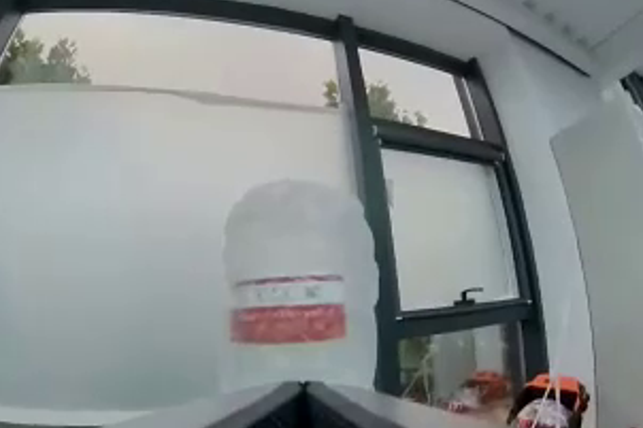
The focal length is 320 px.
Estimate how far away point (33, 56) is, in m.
1.09
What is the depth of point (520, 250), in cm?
142.9
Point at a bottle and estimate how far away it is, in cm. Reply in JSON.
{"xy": [301, 267], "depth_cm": 48.3}
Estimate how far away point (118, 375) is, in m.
0.90
